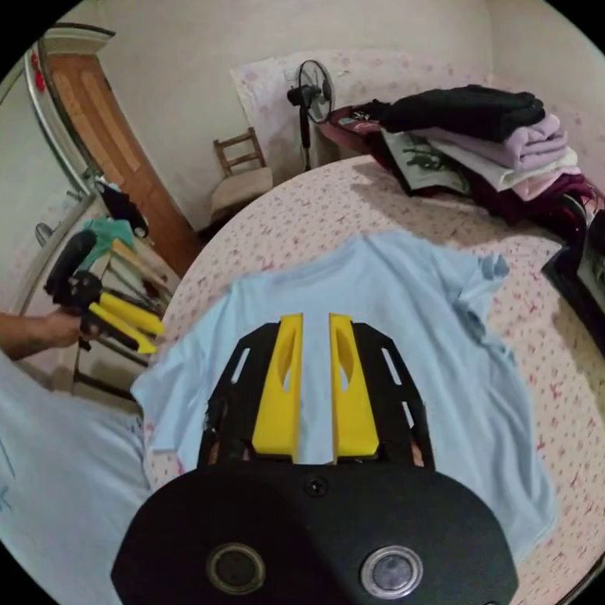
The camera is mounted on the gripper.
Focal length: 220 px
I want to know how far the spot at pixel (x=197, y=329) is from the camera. From the viewpoint of this photo, the spot at pixel (x=197, y=329) is 0.370 meters away.
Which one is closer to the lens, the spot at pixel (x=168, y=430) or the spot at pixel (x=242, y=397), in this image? Of the spot at pixel (x=168, y=430) and the spot at pixel (x=242, y=397), the one in front from the camera's view is the spot at pixel (x=242, y=397).
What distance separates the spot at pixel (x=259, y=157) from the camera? Relative to the camera, the spot at pixel (x=259, y=157) sits at a depth of 1.517 meters.
